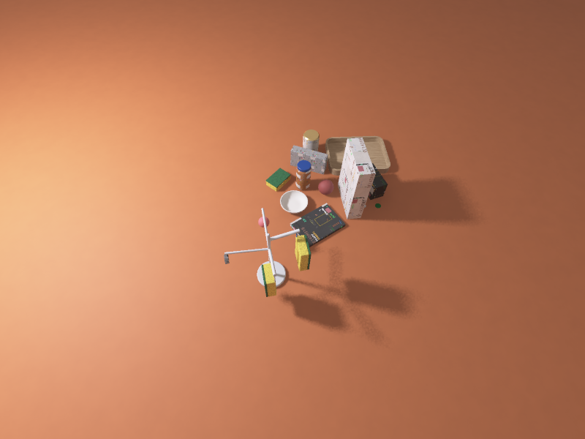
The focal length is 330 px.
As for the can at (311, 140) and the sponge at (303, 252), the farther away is the can.
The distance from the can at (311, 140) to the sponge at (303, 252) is 0.67 meters.
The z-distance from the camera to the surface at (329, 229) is 1.32 meters.
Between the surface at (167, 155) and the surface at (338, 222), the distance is 0.87 meters.
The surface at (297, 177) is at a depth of 1.39 meters.
